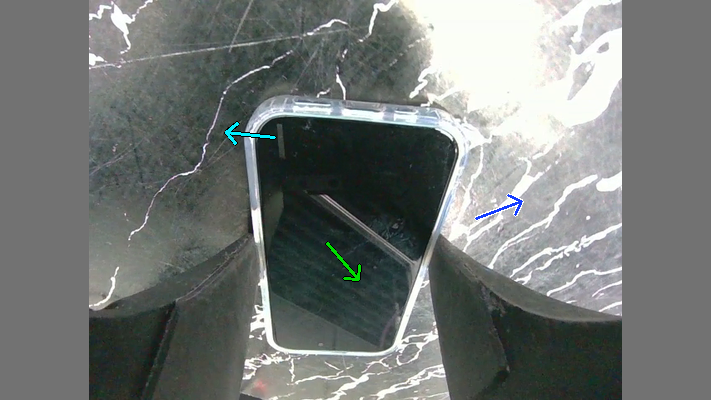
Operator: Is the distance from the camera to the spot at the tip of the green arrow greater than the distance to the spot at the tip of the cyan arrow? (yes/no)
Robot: Yes
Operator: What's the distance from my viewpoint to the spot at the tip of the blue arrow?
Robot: ~0.141 m
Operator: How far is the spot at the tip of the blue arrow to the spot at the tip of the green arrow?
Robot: ~0.080 m
